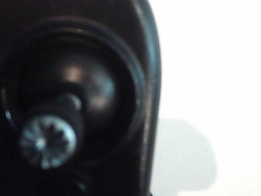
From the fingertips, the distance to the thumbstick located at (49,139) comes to 5 cm.
